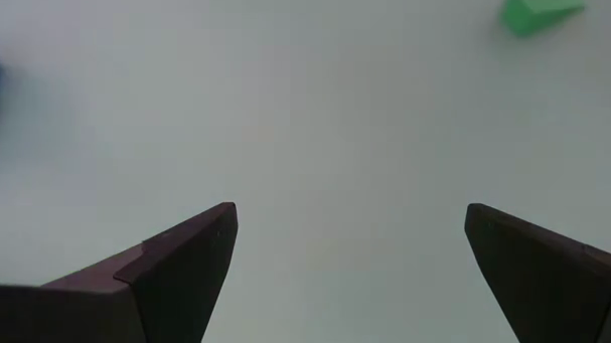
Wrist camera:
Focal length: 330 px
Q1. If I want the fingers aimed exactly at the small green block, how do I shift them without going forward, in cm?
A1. right by 15.8 centimeters, up by 8.9 centimeters

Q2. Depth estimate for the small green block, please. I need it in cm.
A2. 25.0 centimeters

